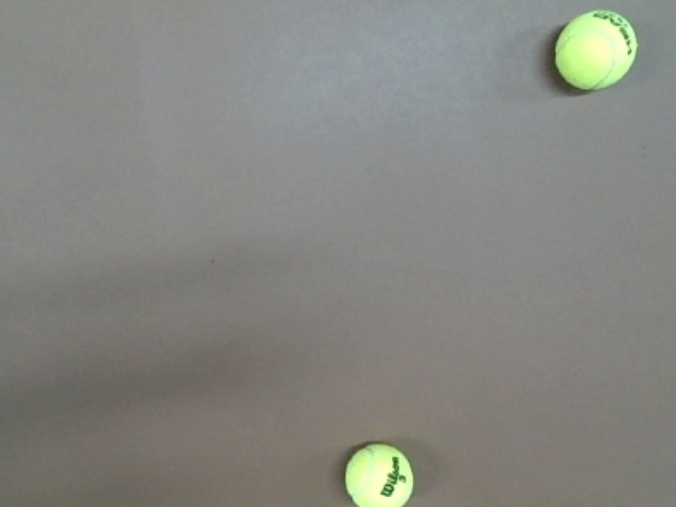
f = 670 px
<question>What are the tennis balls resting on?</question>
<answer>The tennis balls are resting on a plain grey surface.</answer>
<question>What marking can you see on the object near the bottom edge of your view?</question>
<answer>Black "Wilson 3" lettering</answer>
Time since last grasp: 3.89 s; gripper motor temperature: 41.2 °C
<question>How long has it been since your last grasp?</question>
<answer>It has been 3.89 s since my last grasp.</answer>
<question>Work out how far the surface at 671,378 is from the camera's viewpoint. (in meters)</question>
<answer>0.703</answer>
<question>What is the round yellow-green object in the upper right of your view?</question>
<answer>A tennis ball</answer>
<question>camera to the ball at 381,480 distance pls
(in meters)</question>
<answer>0.642</answer>
